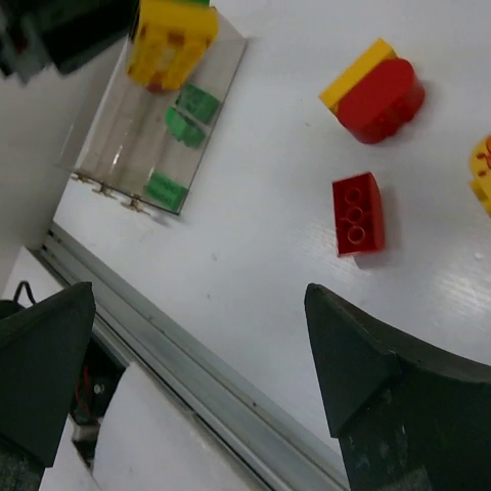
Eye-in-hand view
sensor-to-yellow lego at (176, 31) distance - 0.174m
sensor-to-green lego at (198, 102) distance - 0.448m
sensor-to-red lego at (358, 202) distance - 0.306m
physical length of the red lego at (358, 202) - 0.060m
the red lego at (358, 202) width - 0.034m
